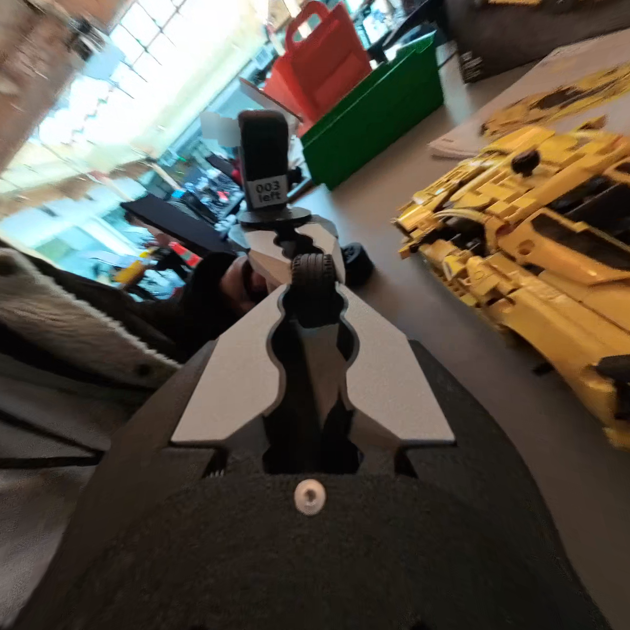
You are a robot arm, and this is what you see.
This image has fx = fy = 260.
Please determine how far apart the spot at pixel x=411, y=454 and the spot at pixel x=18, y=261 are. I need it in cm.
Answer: roughly 35.9 centimetres
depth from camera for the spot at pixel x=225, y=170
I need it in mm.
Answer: roughly 2891 millimetres
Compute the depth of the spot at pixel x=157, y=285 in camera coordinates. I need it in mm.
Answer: roughly 4267 millimetres
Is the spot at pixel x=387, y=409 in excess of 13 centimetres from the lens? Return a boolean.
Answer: false
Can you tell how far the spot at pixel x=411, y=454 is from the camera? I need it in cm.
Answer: roughly 6.0 centimetres
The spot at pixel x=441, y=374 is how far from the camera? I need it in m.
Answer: roughly 0.081 metres
